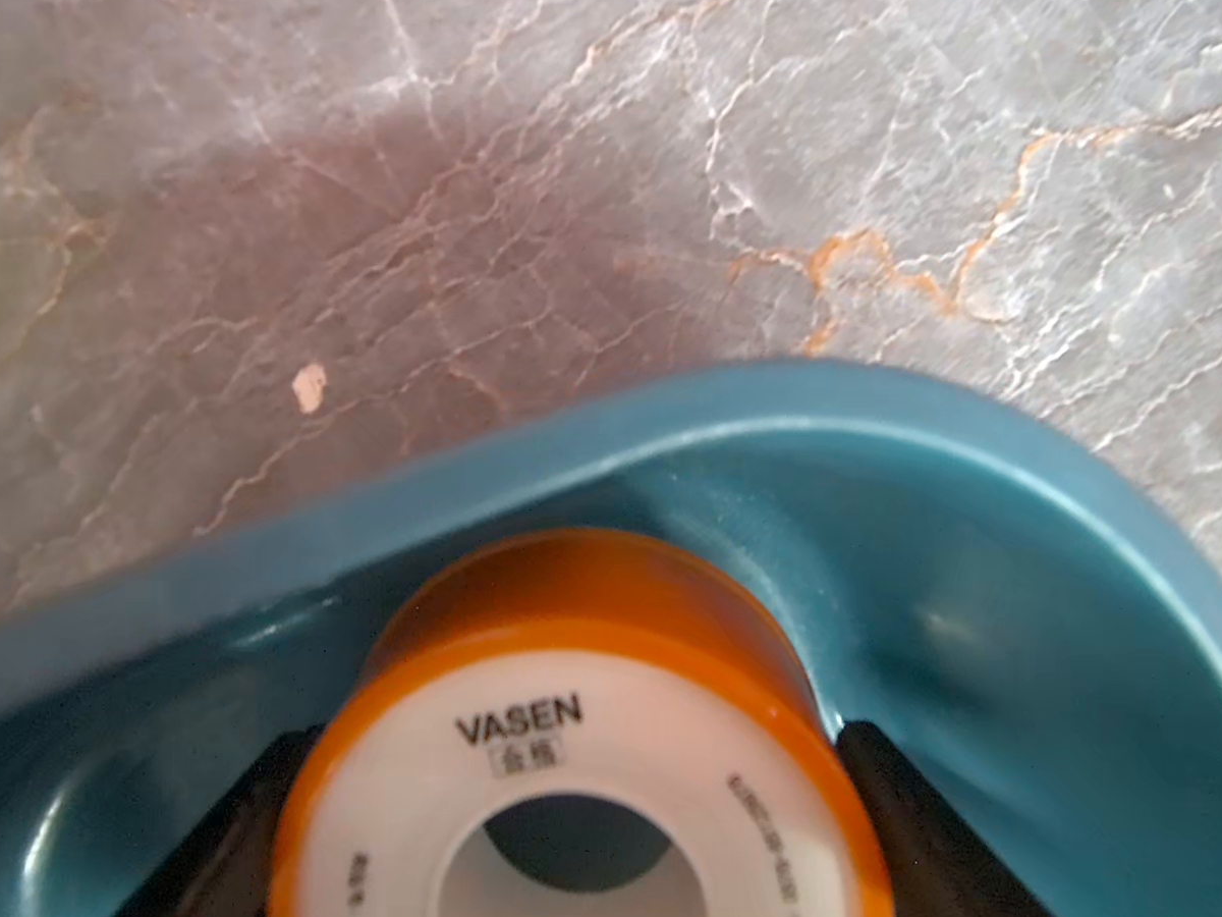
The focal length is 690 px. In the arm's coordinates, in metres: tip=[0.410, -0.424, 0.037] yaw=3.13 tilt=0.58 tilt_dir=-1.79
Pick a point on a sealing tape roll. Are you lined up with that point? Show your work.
Sealing tape roll: at (582, 686)
Spot straight below the gripper: (558, 703)
Error right in the picture ≈ -0.003 m
Error up in the picture ≈ 0.020 m
Picture right, in the arm's axes = (cos(yaw), sin(yaw)) = (cos(3.13), sin(3.13)) = (-1.000, 0.012)
Picture up, in the arm's axes = (-sin(yaw), cos(yaw)) = (-0.012, -1.000)
Move = error right × picture right + error up × picture up = -0.003 × (-1.000, 0.012) + 0.020 × (-0.012, -1.000) = (0.003, -0.020) m
New position = tip + move = (0.410, -0.424) + (0.003, -0.020) = (0.413, -0.444) m
Distance to move = √(0.003² + (-0.020)²) = 0.02022 m
Lined up (within 0.02 m)? 0.02022 ≥ 0.02, so no
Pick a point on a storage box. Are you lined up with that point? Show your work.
Storage box: at (980, 443)
Spot straight below the gripper: (558, 703)
Error right in the picture ≈ 0.029 m
Error up in the picture ≈ 0.041 m
Picture right, in the arm's axes = (cos(yaw), sin(yaw)) = (cos(3.13), sin(3.13)) = (-1.000, 0.012)
Picture up, in the arm's axes = (-sin(yaw), cos(yaw)) = (-0.012, -1.000)
Move = error right × picture right + error up × picture up = 0.029 × (-1.000, 0.012) + 0.041 × (-0.012, -1.000) = (-0.029, -0.041) m
New position = tip + move = (0.410, -0.424) + (-0.029, -0.041) = (0.381, -0.465) m
Distance to move = √((-0.029)² + (-0.041)²) = 0.050 m
Lined up (within 0.02 m)? 0.050 ≥ 0.02, so no
